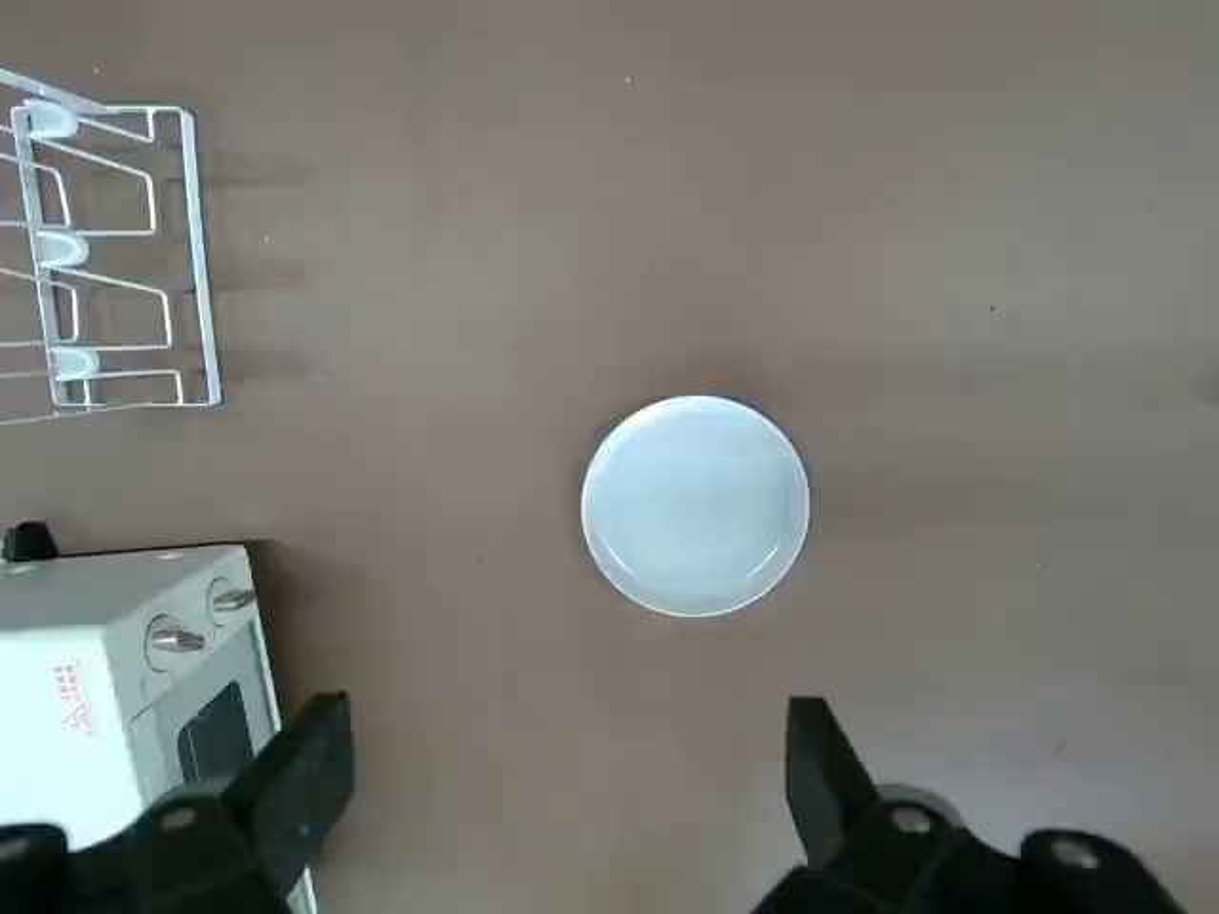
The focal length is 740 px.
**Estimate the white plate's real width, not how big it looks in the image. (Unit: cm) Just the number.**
19

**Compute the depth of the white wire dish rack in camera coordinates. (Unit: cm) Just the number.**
60

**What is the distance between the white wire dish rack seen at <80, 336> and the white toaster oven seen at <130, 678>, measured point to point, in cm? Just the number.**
32

